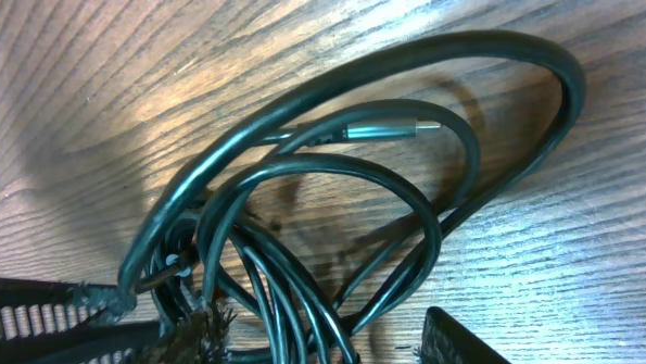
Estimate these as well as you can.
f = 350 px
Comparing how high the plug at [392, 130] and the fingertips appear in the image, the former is higher.
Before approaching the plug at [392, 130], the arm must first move 18 millimeters to the right and 45 millimeters up.
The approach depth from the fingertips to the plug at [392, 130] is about 29 millimeters.
